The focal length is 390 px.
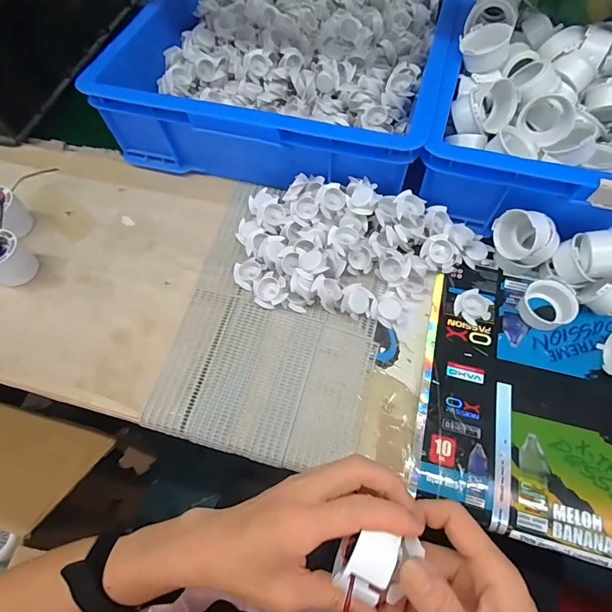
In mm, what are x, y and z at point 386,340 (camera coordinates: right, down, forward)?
(90, 39, 432)

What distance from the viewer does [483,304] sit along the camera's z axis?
0.44 m

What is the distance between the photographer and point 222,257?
1.592 feet

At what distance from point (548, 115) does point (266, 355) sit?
1.382 ft

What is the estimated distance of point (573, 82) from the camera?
0.43 metres

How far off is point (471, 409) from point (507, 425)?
0.116 feet

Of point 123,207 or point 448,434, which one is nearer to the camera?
point 448,434

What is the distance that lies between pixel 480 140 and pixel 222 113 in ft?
0.95

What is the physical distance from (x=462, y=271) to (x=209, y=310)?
1.005 ft

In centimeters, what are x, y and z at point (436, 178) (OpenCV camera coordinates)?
(14.7, -14.4, 43.7)

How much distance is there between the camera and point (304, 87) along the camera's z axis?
1.762 feet

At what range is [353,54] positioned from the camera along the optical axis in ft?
1.80

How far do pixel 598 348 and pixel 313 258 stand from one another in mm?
324

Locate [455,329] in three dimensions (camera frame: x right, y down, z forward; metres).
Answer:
(0.168, 0.026, 0.436)

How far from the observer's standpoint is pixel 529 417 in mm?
385

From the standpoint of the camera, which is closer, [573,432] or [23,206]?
[573,432]

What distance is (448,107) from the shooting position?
0.43m

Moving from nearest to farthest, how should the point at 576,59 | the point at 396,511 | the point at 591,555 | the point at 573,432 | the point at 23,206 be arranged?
the point at 396,511
the point at 591,555
the point at 573,432
the point at 576,59
the point at 23,206

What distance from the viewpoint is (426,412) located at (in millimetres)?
390

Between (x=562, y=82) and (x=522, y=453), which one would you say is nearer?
(x=522, y=453)

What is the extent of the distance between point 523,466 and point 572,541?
6.7cm

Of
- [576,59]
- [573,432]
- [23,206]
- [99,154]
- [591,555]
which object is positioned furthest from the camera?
[99,154]

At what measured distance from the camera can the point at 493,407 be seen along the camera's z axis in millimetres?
393
